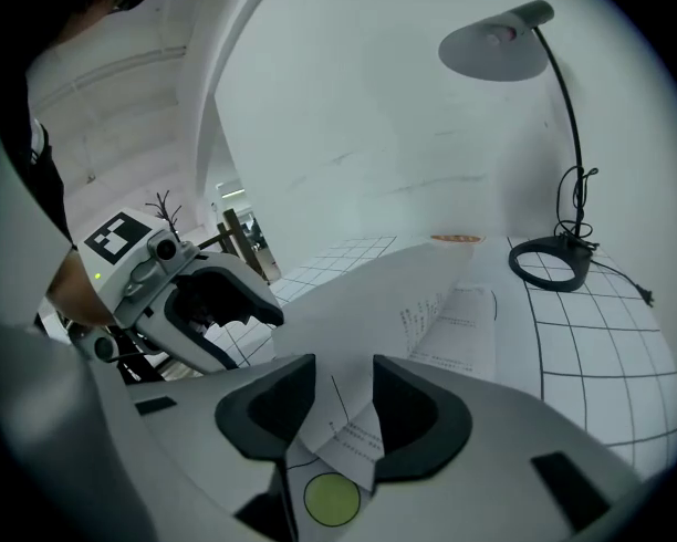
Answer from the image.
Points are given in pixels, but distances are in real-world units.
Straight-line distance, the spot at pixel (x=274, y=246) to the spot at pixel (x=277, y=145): 73.4 centimeters.
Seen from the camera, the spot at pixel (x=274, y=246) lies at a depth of 125.4 centimeters.
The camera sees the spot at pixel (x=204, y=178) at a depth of 247.6 centimeters.
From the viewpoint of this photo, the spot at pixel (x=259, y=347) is 25.1 centimeters away.
